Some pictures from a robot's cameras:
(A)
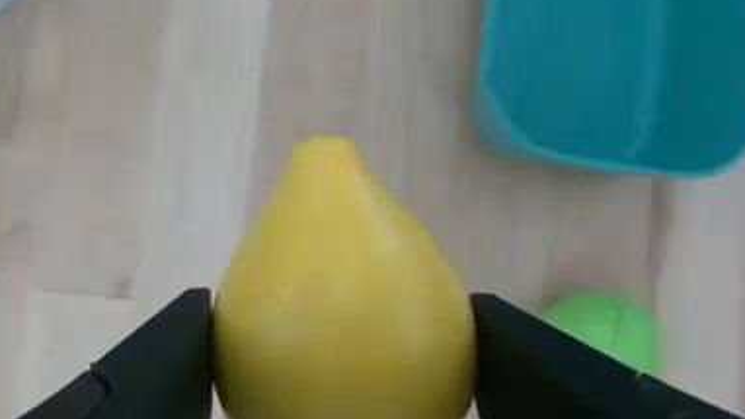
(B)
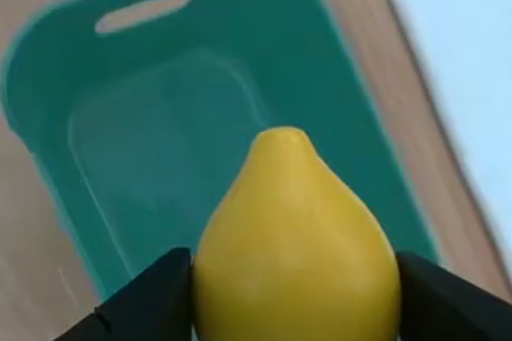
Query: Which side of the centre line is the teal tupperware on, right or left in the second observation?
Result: Left
